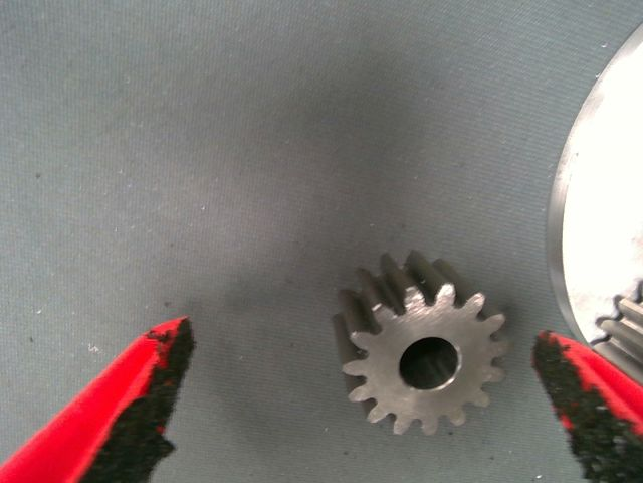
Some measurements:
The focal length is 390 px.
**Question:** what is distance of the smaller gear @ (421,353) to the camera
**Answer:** ~10.9 cm.

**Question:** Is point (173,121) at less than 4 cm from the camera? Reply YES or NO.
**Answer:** NO.

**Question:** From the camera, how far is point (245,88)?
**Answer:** ~9.8 cm.

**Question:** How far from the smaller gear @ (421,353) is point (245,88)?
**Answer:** ~8.4 cm.

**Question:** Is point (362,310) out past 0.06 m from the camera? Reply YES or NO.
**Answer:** YES.

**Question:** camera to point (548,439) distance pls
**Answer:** ~14.1 cm.

